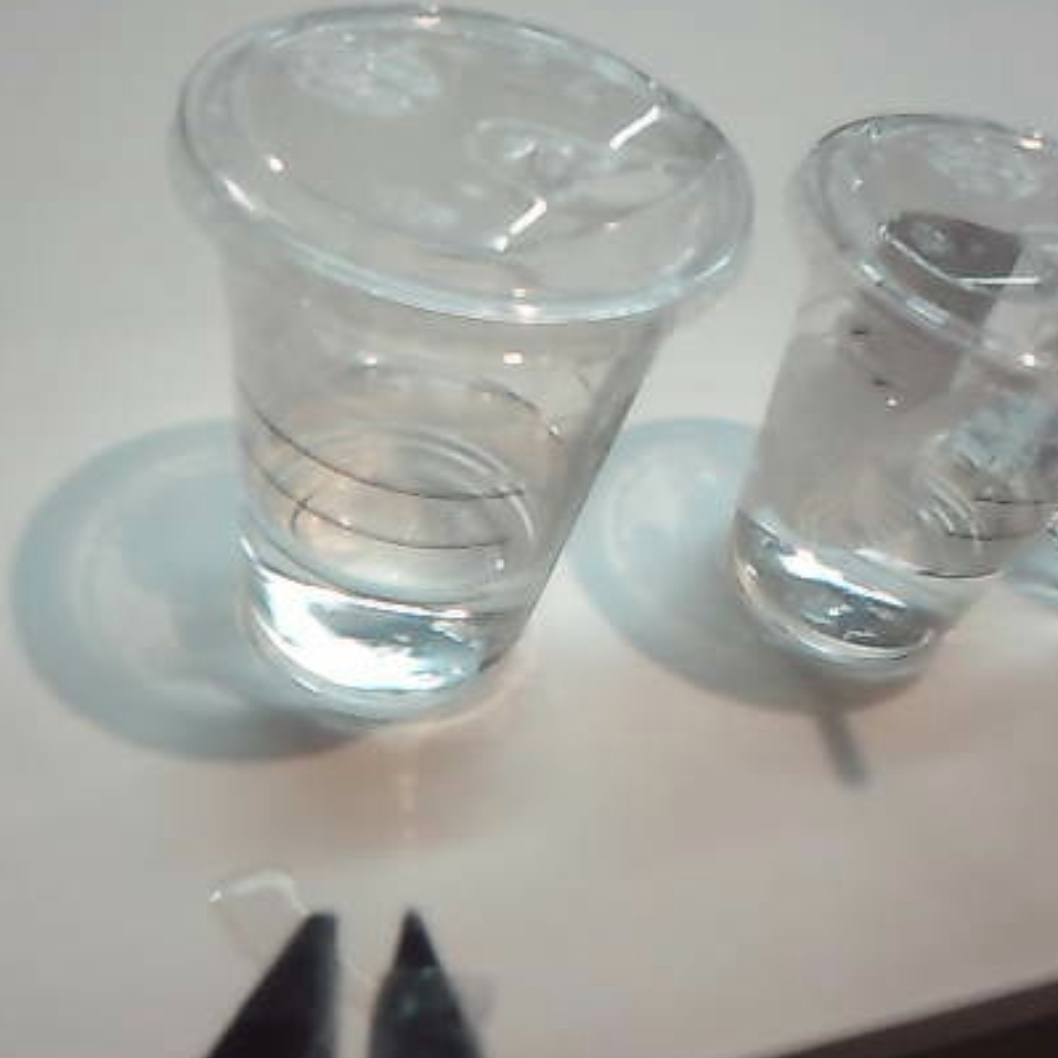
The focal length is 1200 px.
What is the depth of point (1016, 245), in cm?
24.7
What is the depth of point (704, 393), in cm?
36.5
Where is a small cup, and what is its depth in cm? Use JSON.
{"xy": [465, 213], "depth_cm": 18.7}
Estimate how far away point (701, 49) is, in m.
0.54
